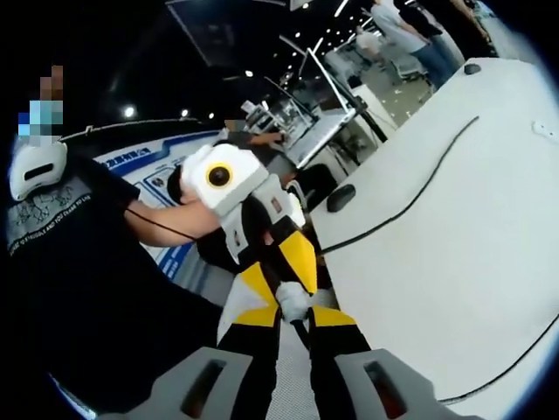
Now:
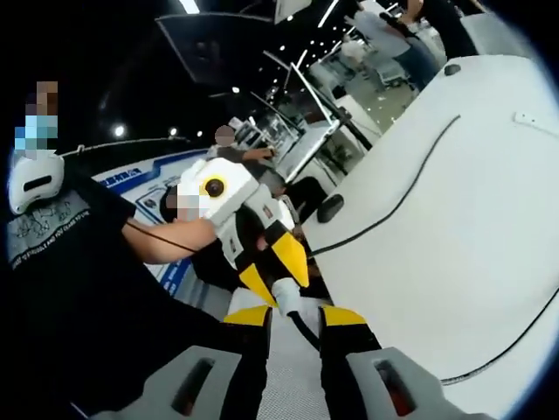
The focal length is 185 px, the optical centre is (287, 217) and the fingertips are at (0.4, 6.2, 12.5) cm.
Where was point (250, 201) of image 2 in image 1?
[257, 192]
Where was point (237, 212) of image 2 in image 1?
[243, 202]
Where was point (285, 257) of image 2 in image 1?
[292, 259]
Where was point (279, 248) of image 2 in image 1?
[287, 248]
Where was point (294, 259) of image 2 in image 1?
[303, 261]
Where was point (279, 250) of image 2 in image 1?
[287, 251]
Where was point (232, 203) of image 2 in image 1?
[239, 193]
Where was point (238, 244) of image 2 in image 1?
[242, 238]
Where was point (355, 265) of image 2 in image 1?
[364, 262]
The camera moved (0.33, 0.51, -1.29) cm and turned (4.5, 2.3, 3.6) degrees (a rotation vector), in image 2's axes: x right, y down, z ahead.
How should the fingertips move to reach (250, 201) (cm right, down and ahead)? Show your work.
Same point in image 1: (257, 192)
Lens distortion: small
Without the rotation = (257, 192) rotated by (-4.5, -2.3, -3.6) degrees = (249, 209)
Parallax in y = 209 − 201 = 8 px, too small to triangulate
Depth by eye ≈ 20.5 cm
Right of the camera = (x − centre x) × depth / focal length = (250 − 287) × 20.5 / 185 = -4.1 cm
Down from the camera = (y − centre y) × depth / focal length = (201 − 217) × 20.5 / 185 = -1.8 cm
From the fingertips = (right, down, depth) − fingertips = (-4.1, -1.8, 20.5) − (0.4, 6.2, 12.5) = (-4.5, -8.0, 8.0) cm
Would the fingertips close on that exact spot? no
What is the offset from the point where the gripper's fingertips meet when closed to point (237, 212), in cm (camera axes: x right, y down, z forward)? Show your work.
Same point in image 1: (243, 202)
Lens distortion: small
Without the rotation = (243, 202) rotated by (-4.5, -2.3, -3.6) degrees = (235, 220)
Parallax in y = 220 − 212 = 8 px, too small to triangulate
Depth by eye ≈ 21.1 cm
Right of the camera ≈ -5.9 cm
Down from the camera ≈ -0.6 cm
From the fingertips = (right, down, depth) − fingertips = (-5.9, -0.6, 21.1) − (0.4, 6.2, 12.5) = (-6.3, -6.8, 8.6) cm
Would the fingertips close on that exact spot? no
